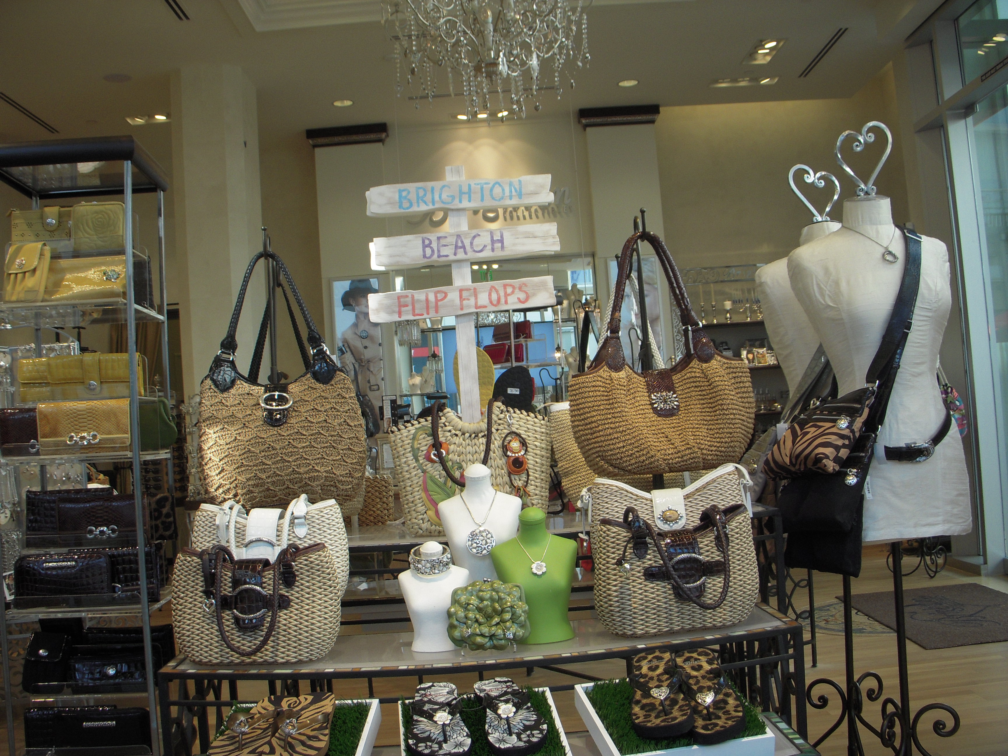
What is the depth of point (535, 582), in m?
2.130
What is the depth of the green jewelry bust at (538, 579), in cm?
218.0
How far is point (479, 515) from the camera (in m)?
2.230
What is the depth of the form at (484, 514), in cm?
228.0
